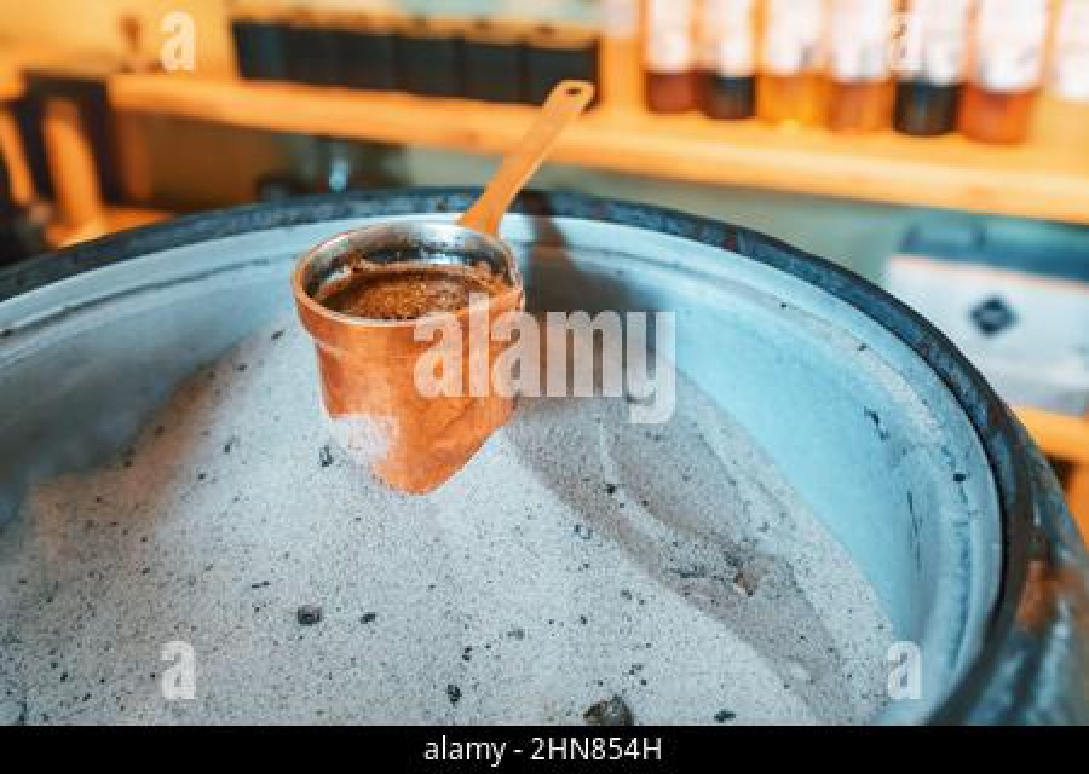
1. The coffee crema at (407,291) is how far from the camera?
0.594 m
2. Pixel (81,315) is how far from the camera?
0.602 m
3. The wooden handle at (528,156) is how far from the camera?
0.626 m
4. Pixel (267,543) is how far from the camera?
0.578 m
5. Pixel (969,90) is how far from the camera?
0.920 m
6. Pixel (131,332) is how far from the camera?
0.614 m
